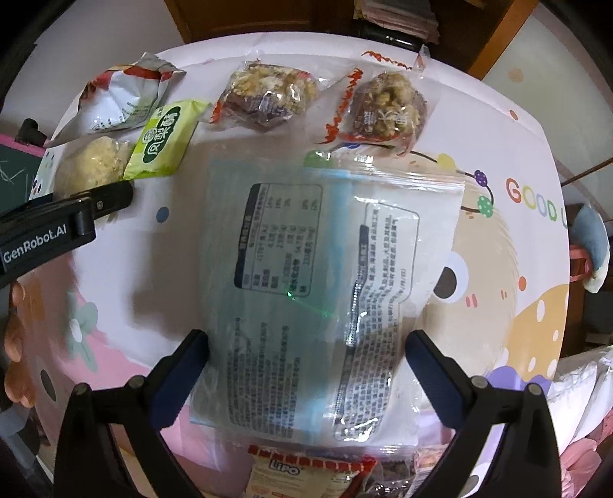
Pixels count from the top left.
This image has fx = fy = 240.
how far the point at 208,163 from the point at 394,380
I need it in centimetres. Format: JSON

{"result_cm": 15.5}

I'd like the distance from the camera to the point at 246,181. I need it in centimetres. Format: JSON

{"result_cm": 9.9}

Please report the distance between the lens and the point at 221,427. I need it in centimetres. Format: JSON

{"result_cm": 8.9}

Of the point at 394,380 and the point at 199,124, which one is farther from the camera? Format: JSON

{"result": "point at 199,124"}

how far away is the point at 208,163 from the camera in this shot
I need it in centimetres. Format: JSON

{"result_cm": 12.5}

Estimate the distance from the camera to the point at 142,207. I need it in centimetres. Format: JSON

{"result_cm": 12.4}

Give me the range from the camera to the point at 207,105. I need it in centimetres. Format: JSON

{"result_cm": 12.5}

